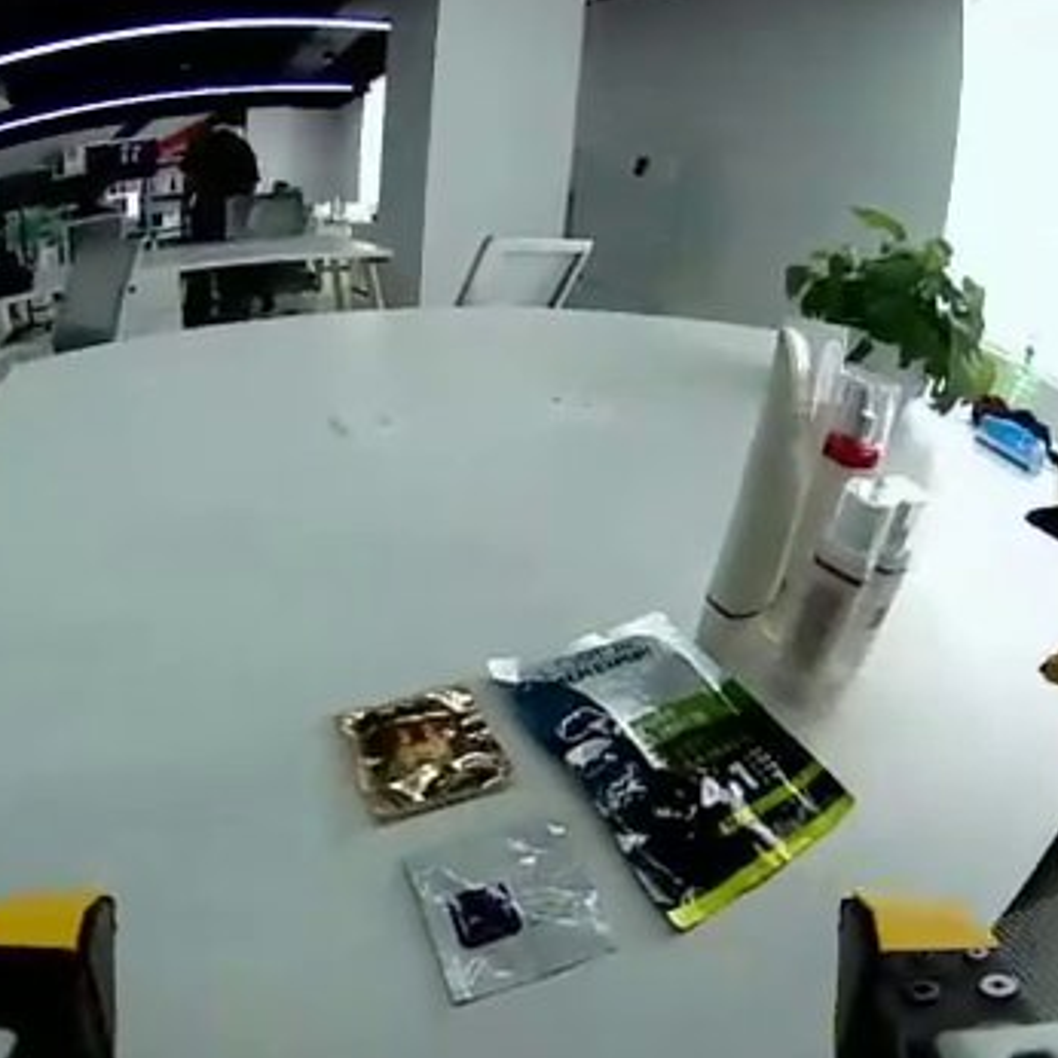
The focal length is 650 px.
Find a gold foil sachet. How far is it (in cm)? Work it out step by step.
Position in the image: (423, 750)
Opposite edges: (359, 770), (491, 731)
Size in pixels = √((491 − 359)² + (770 − 731)²) = 138 px
True size ≈ 6.2 cm
Distance from the camera = focal length × true size ÷ size in pixels = 650 × 6.2 ÷ 138 = 29.2 cm
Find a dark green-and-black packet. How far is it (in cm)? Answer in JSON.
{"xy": [677, 769], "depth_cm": 27.1}
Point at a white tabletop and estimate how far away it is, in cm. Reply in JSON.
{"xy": [175, 554], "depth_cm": 39.2}
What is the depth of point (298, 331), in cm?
91.0
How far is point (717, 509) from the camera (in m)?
0.49
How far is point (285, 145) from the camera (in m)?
4.43
